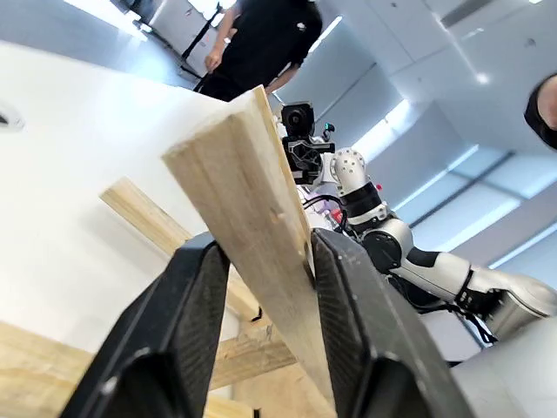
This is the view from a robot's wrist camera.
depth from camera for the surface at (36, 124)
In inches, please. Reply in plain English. The z-distance from the camera to the surface at (36, 124) is 11.9 in.
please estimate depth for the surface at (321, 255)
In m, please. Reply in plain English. The z-distance from the camera to the surface at (321, 255) is 0.079 m.
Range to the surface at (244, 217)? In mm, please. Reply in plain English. From the lens, the surface at (244, 217) is about 76 mm away.
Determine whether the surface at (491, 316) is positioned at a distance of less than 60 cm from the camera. Yes
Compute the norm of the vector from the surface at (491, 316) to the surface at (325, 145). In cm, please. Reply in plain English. The straight-line distance between the surface at (491, 316) and the surface at (325, 145) is 34.0 cm.
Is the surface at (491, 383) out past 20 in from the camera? No
